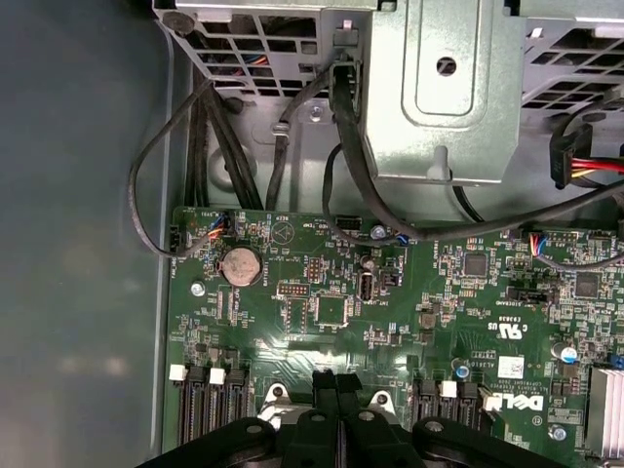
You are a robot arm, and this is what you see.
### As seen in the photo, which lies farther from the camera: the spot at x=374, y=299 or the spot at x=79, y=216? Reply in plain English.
Of the two, the spot at x=374, y=299 and the spot at x=79, y=216, the farther is the spot at x=374, y=299.

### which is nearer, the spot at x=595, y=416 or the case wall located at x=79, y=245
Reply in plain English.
Of the spot at x=595, y=416 and the case wall located at x=79, y=245, nearest the camera position is the case wall located at x=79, y=245.

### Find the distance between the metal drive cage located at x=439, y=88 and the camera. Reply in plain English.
The z-distance from the camera to the metal drive cage located at x=439, y=88 is 0.120 m.

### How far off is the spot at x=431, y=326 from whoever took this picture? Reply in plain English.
From the lens, the spot at x=431, y=326 is about 0.201 m away.

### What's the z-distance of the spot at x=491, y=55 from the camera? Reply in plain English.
The range from the camera to the spot at x=491, y=55 is 0.119 m.

